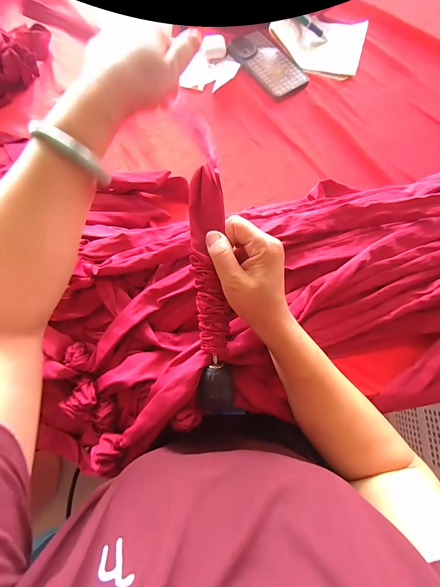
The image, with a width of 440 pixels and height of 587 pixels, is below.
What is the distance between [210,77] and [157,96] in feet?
1.114

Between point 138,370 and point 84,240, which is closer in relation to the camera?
point 138,370

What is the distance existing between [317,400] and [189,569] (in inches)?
7.25

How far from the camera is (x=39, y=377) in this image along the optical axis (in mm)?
244

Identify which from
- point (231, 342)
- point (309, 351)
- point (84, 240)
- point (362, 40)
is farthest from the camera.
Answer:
point (362, 40)

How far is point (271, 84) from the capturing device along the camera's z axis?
0.502 metres

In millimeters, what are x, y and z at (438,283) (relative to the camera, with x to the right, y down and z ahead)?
(274, -12, 344)

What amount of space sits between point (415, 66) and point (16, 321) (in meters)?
0.757

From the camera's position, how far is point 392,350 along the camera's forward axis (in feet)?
1.179

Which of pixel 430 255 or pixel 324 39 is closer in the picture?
pixel 430 255

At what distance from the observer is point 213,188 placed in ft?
0.885

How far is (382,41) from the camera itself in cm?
52.8

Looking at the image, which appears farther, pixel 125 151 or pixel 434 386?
pixel 125 151

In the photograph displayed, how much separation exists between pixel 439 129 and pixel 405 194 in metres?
0.213

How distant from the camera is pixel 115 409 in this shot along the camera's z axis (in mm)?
341

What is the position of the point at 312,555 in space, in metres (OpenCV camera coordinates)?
(0.063, 0.178, 0.186)

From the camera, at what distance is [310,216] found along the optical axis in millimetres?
361

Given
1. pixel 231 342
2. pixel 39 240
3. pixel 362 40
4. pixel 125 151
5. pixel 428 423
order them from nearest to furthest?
pixel 39 240 → pixel 231 342 → pixel 125 151 → pixel 362 40 → pixel 428 423

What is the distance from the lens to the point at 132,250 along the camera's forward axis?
1.157 feet

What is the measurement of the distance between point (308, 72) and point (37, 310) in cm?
59.9

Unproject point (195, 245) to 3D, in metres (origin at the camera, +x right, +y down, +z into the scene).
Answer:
(-0.025, -0.048, 0.275)

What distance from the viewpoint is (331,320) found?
351 millimetres

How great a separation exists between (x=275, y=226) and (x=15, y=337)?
0.978ft
